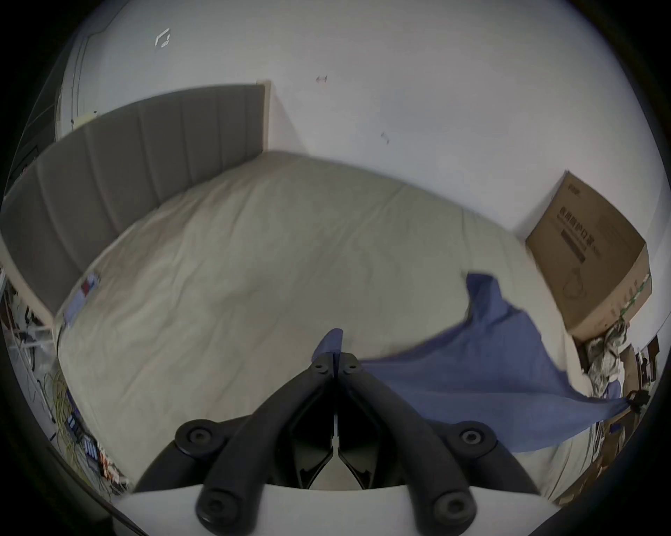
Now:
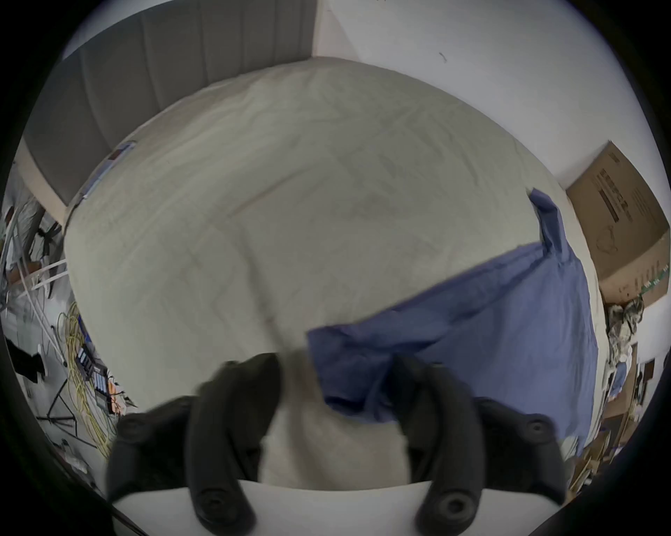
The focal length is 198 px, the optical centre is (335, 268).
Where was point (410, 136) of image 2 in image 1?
[325, 298]
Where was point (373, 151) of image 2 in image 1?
[280, 342]
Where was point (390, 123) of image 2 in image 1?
[308, 282]
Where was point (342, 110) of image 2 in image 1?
[263, 272]
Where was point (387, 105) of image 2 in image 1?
[313, 245]
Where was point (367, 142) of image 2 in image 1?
[277, 328]
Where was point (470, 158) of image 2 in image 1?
[396, 299]
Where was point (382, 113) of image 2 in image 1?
[303, 265]
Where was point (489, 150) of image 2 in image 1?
[428, 261]
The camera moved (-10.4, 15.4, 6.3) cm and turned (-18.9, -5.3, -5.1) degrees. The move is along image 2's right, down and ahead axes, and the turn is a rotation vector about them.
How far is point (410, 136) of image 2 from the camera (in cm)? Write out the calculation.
Same point in image 1: (325, 298)
Lens distortion: too large to triangulate
Estimated depth ≈ 25.5 cm
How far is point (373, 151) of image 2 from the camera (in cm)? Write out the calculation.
Same point in image 1: (280, 342)
Lens distortion: too large to triangulate
Estimated depth ≈ 21.8 cm
